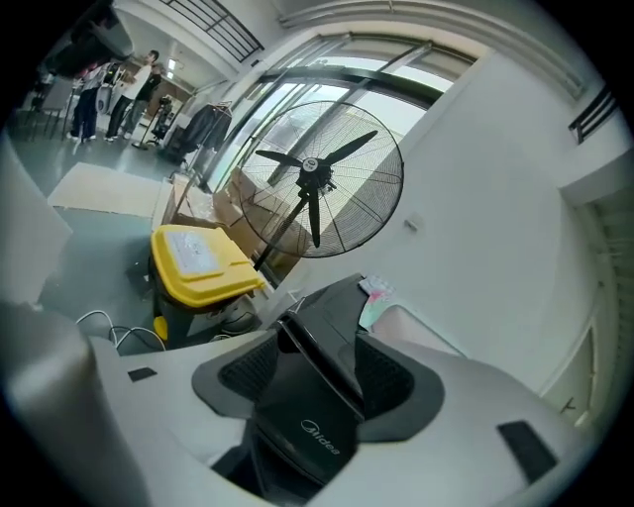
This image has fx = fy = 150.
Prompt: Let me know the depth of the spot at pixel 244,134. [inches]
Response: 76.6 in

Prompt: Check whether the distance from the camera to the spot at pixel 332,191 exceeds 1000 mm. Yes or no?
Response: No

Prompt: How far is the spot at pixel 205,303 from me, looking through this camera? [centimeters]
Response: 38.0 cm

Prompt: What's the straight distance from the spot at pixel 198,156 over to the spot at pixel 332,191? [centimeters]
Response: 384.3 cm

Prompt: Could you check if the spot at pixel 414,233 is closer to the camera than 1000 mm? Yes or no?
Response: Yes

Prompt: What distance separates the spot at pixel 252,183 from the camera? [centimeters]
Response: 97.1 cm

